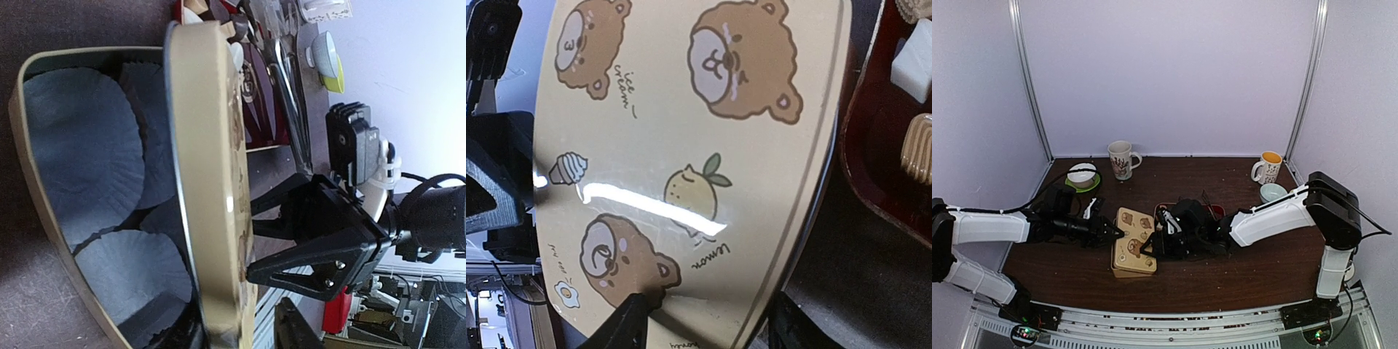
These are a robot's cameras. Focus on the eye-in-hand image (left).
wrist image vertical delta from the gripper axis to the white pleated paper cups at (80, 152) - Up by 0.052 m
the white pleated paper cups at (80, 152) forward offset from fingertips along the approach axis - 0.055 m
the white pleated paper cups at (80, 152) side-to-side offset from the gripper axis - Left by 0.095 m
